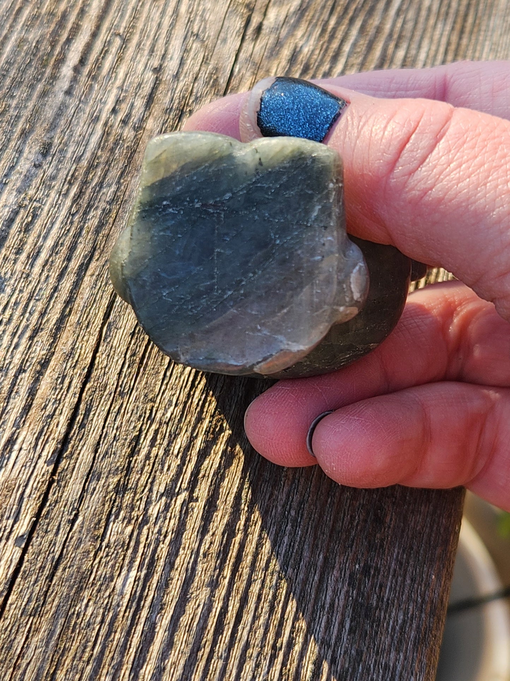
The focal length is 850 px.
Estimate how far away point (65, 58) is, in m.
0.170
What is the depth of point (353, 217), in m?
0.141
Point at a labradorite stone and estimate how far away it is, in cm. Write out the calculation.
Pixel: (239, 252)
Opposite edges: (149, 142), (328, 369)
Size in pixels = sqrt((328 - 149)^2 + (369 - 142)^2) = 289 px
Physical size ≈ 4.4 cm
Depth = focal length * physical size / size in pixels = 850 * 4.4 / 289 = 12.9 cm
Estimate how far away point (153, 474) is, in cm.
14.9
